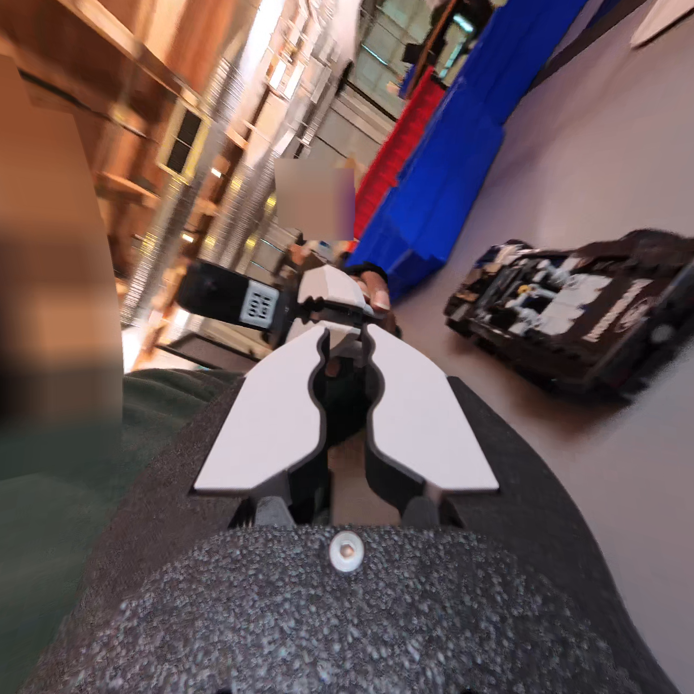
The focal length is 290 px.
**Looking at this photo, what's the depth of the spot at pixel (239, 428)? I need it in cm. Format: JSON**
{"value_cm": 8}

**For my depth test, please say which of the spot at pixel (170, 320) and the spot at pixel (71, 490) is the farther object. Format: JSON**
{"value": "spot at pixel (170, 320)"}

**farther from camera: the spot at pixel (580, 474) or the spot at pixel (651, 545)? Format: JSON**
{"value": "spot at pixel (580, 474)"}

